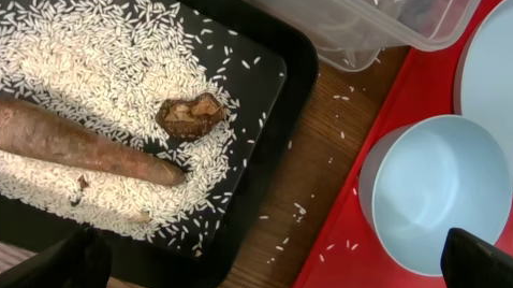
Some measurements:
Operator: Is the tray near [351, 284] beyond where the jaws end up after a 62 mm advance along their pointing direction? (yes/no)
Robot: yes
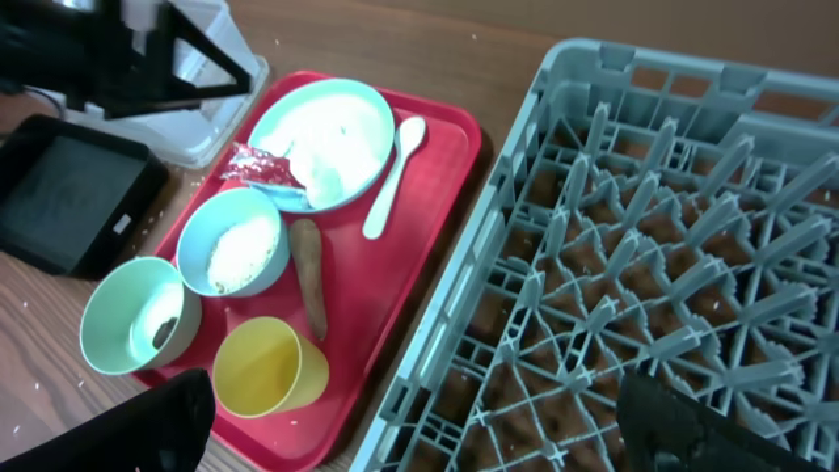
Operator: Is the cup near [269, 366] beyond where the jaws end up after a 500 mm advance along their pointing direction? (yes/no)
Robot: no
